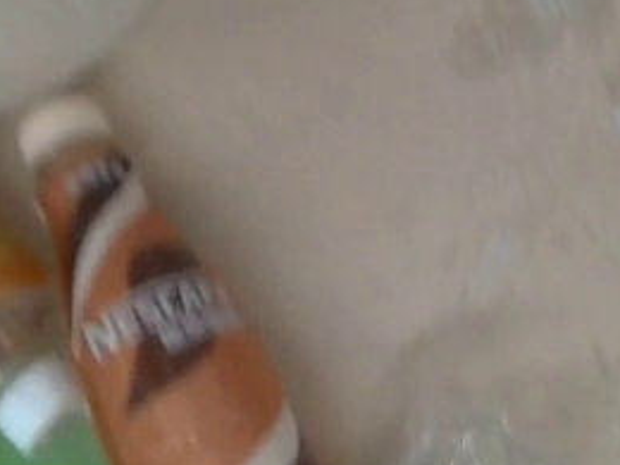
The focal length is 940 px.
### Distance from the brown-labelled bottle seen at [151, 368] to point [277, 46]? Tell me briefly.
Roughly 13.3 cm.

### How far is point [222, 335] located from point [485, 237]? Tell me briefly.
My estimate is 9.5 cm.

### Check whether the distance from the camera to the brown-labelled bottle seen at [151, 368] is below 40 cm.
Yes.

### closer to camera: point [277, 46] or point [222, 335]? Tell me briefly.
That would be point [222, 335].

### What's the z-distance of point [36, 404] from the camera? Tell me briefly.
About 30.4 cm from the camera.

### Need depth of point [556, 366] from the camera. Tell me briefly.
Approximately 30.7 cm.

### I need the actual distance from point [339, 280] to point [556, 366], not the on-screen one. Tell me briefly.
~7.6 cm

